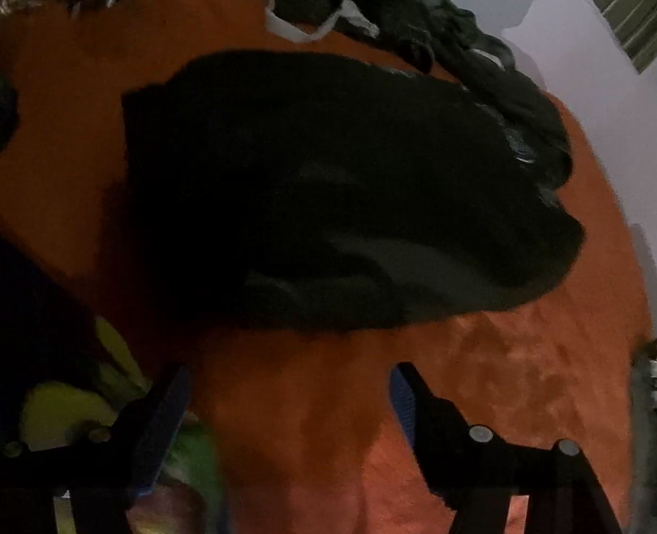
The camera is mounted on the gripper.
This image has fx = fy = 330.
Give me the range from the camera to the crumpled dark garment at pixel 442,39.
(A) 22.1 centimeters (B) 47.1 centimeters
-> B
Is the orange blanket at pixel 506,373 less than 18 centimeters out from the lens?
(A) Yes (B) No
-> B
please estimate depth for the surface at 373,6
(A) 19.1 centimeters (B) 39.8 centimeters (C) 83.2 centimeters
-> B
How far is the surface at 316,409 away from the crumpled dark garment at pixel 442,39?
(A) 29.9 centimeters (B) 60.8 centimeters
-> B
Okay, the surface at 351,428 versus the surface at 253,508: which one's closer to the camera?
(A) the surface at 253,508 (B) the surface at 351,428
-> A
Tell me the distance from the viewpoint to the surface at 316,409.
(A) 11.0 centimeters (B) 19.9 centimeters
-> B
